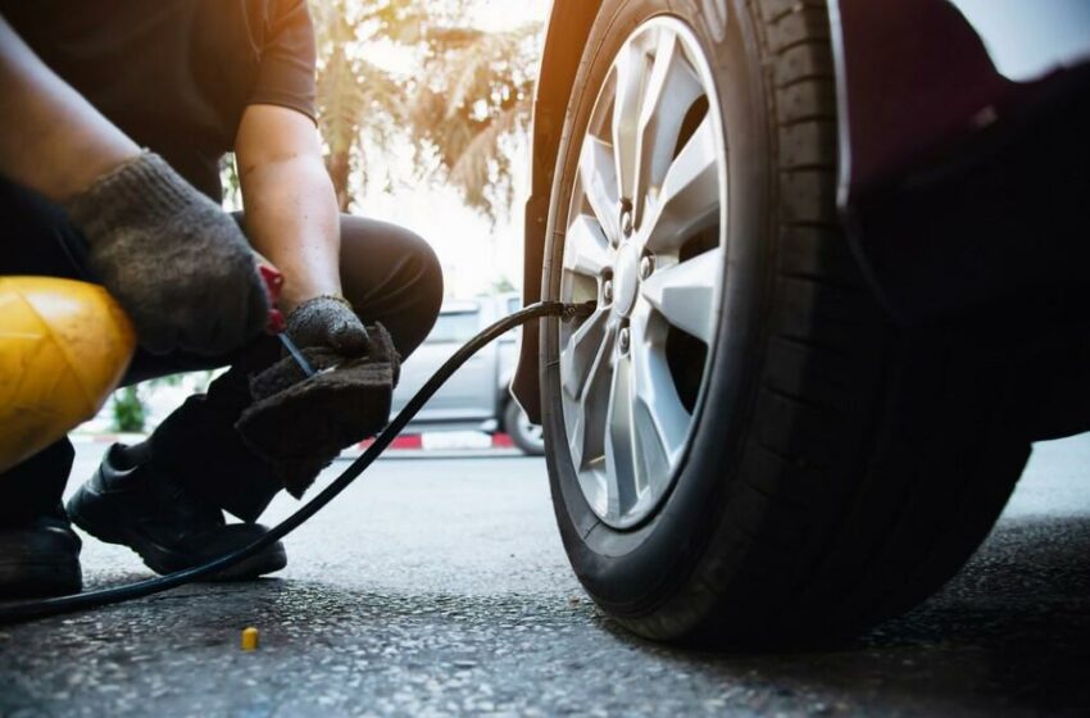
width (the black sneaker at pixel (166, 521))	0.09 m
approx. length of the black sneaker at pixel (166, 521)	0.23 m
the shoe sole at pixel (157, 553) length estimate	0.24 m
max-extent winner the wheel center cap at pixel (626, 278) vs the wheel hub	The wheel hub
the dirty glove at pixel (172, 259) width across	0.11 m
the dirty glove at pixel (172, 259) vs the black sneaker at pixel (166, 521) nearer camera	The dirty glove
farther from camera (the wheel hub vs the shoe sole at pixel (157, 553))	The shoe sole
